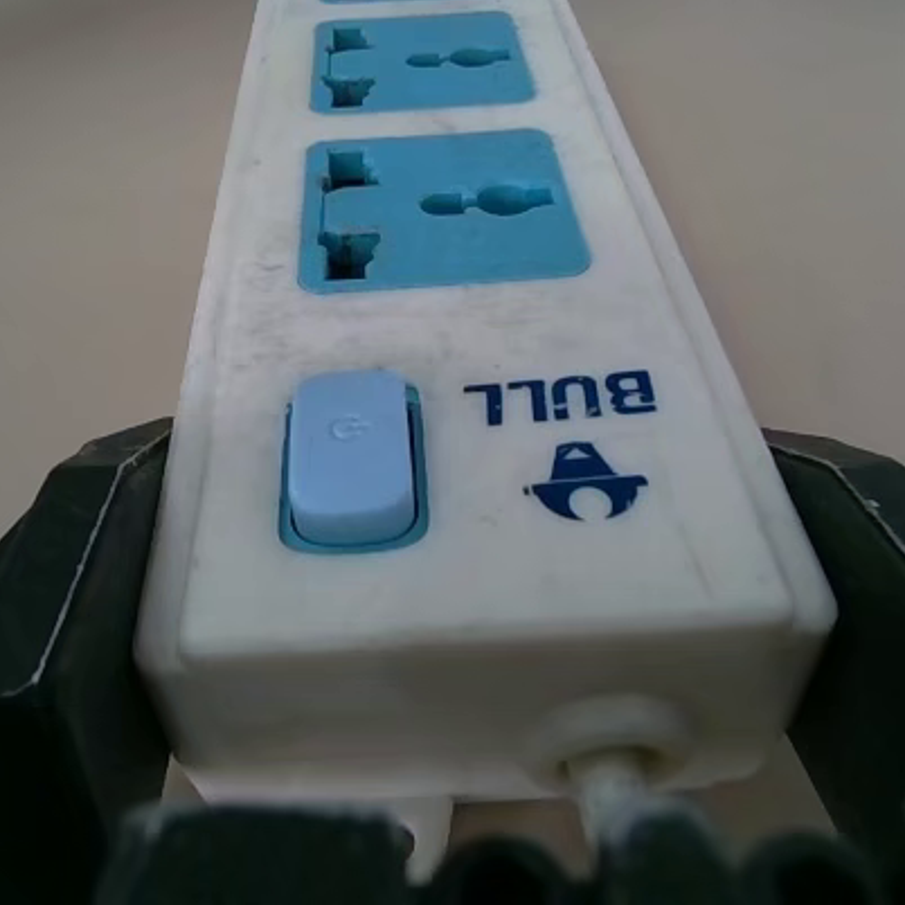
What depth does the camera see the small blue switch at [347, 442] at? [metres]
about 0.076 metres
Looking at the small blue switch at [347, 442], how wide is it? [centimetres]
about 1.0 centimetres
